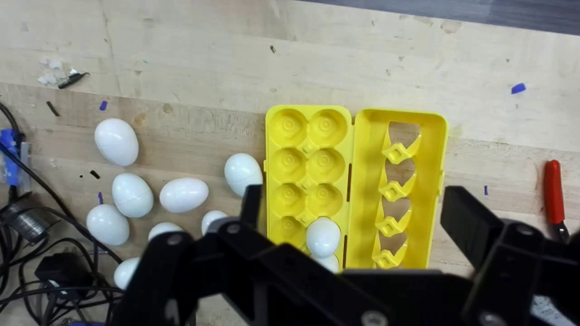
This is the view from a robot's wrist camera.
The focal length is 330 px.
**Question:** Has the smooth white egg at column 323, row 236 got more than 20 cm of space between it and the camera?
**Answer:** Yep.

**Question:** Has the open yellow plastic egg holder at column 308, row 172 got more than 100 cm of space between it and the camera?
**Answer:** Nope.

**Question:** Has pixel column 368, row 295 got more than 10 cm of space between it and the camera?
**Answer:** Nope.

**Question:** Has pixel column 248, row 118 got more than 18 cm of space between it and the camera?
**Answer:** Yep.

**Question:** Has pixel column 294, row 108 got more than 90 cm of space between it and the camera?
**Answer:** Nope.

**Question:** Has pixel column 504, row 45 got more than 20 cm of space between it and the camera?
**Answer:** Yep.

**Question:** Can you estimate how far the open yellow plastic egg holder at column 308, row 172 is from the smooth white egg at column 323, row 236? A rough figure will do. Tell me briefly.
**Answer:** I get 8 cm.

